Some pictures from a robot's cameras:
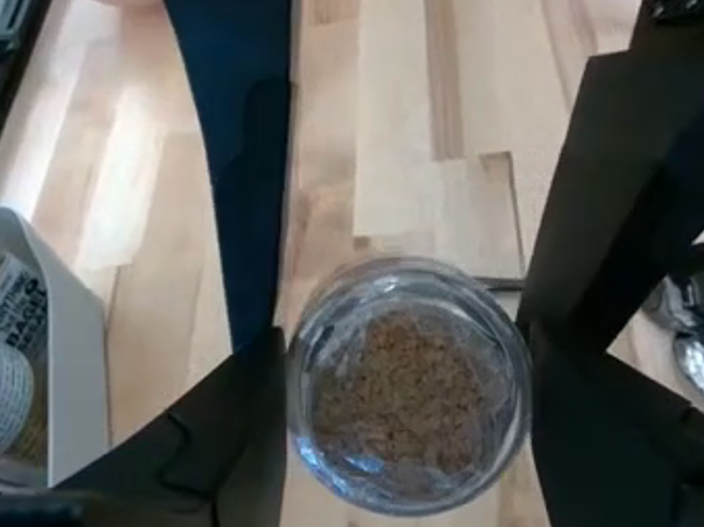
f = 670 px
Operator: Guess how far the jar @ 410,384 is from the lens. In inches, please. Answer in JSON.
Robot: {"answer_in": 3.8}
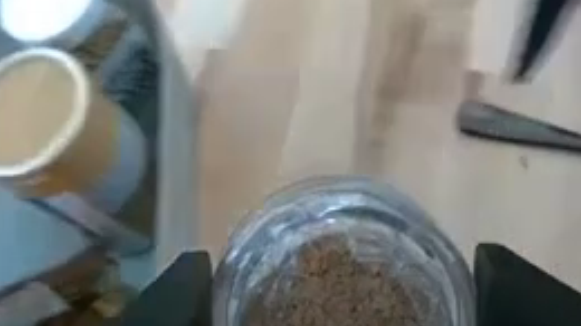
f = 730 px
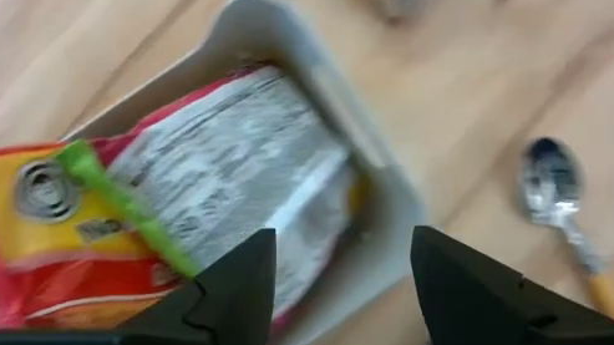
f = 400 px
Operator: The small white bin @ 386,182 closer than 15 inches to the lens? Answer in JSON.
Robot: {"answer": true}
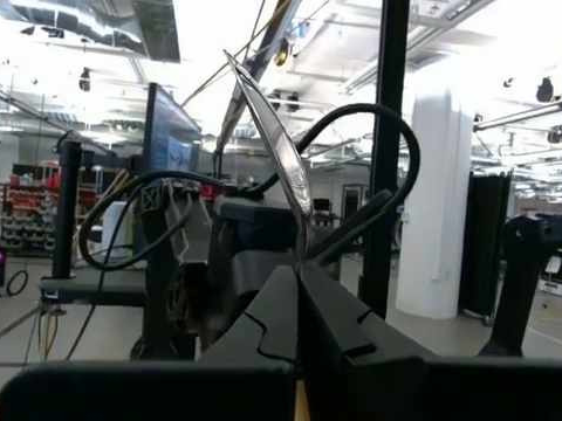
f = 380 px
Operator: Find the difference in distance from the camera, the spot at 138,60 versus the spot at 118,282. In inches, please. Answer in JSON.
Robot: {"answer_in": 136.9}
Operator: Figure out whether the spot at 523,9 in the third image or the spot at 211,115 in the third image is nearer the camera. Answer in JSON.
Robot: {"answer": "spot at 211,115 in the third image"}
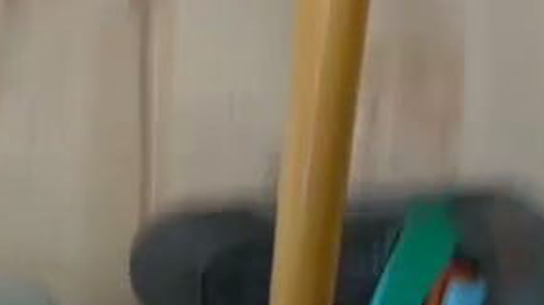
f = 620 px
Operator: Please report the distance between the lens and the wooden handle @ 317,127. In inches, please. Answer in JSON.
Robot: {"answer_in": 3.1}
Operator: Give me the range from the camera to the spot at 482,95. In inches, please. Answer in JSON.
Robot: {"answer_in": 11.0}
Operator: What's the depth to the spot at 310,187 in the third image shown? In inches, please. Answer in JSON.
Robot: {"answer_in": 6.8}
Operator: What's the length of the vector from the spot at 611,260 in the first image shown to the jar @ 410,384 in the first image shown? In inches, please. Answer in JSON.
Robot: {"answer_in": 1.5}
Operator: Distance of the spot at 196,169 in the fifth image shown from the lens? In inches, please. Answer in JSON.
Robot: {"answer_in": 11.2}
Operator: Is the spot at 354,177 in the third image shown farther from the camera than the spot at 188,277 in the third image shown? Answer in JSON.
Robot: {"answer": true}
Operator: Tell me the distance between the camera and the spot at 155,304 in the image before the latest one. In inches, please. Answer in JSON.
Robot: {"answer_in": 21.4}
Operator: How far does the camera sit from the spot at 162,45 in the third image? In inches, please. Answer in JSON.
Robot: {"answer_in": 9.6}
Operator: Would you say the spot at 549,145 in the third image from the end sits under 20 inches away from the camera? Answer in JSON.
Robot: {"answer": true}
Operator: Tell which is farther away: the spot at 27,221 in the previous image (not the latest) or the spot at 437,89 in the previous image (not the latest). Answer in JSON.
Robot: {"answer": "spot at 27,221 in the previous image (not the latest)"}
